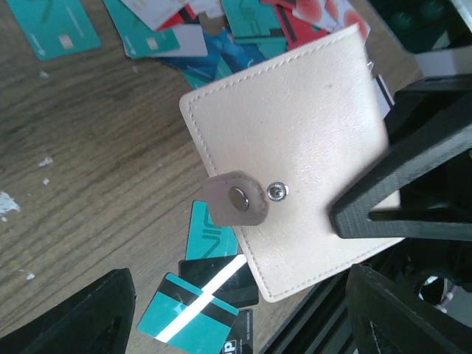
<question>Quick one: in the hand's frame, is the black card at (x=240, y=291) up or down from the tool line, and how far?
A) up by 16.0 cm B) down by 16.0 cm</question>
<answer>B</answer>
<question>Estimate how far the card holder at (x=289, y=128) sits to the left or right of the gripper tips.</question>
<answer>right by 2.0 cm</answer>
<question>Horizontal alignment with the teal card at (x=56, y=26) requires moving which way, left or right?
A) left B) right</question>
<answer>A</answer>
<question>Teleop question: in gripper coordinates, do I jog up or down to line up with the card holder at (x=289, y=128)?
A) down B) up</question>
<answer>B</answer>
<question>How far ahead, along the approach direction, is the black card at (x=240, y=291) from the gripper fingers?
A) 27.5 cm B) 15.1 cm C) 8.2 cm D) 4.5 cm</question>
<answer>B</answer>
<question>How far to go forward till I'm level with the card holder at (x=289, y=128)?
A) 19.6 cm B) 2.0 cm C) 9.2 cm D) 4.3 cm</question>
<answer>D</answer>
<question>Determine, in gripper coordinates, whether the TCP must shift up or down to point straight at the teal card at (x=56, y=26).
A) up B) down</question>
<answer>A</answer>
